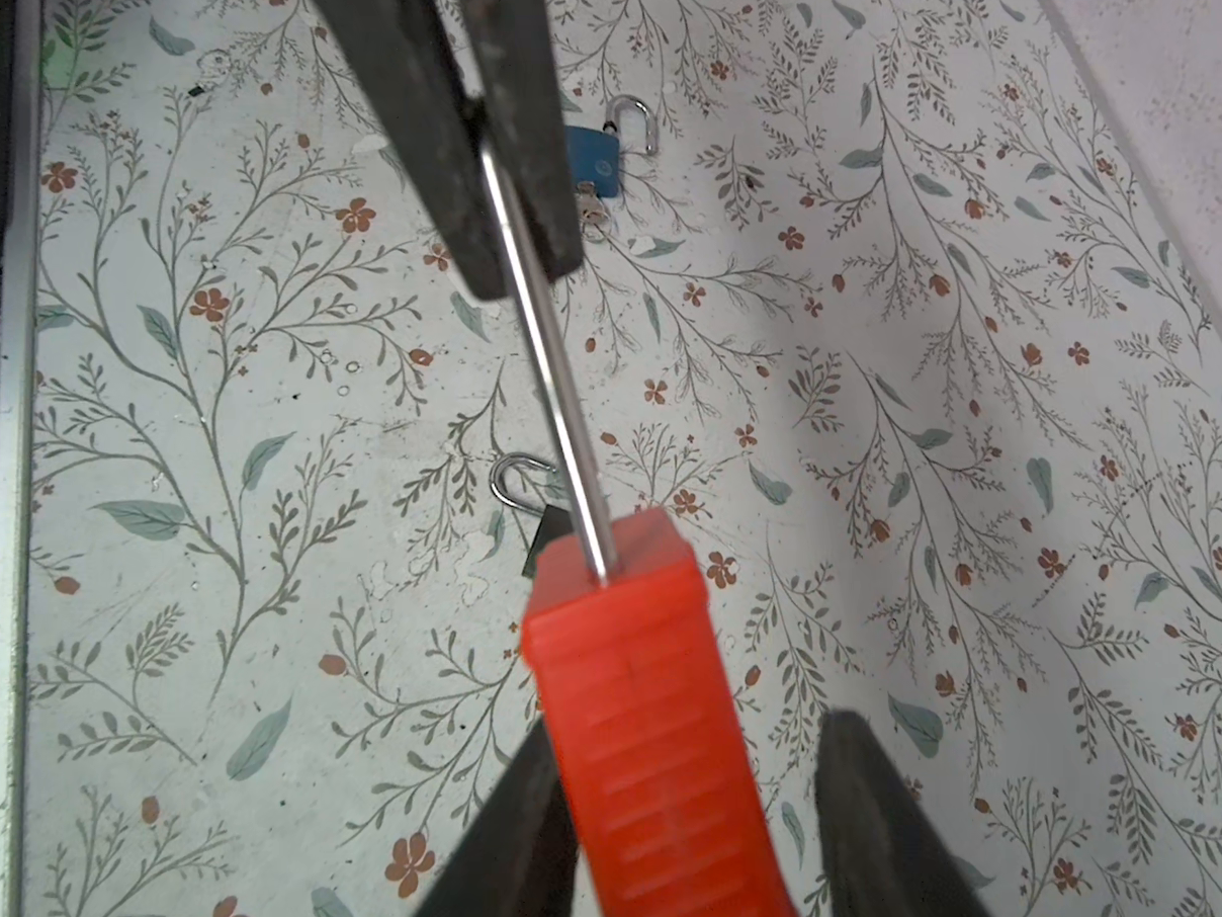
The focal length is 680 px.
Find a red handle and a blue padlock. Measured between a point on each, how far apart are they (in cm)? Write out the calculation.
Red handle: at (662, 718), depth ~ 7.2 cm
Blue padlock: at (595, 152), depth ~ 39.5 cm
Offset in the image plane ~ 15.9 cm
Depth offset = 39.5 - 7.2 = 32.3 cm
Total distance = sqrt(offset in the image plane**2 + depth offset**2) = sqrt(15.9**2 + 32.3**2) = 36.0 cm
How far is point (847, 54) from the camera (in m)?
0.51
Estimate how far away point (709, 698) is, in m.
0.07
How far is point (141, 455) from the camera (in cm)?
29.1
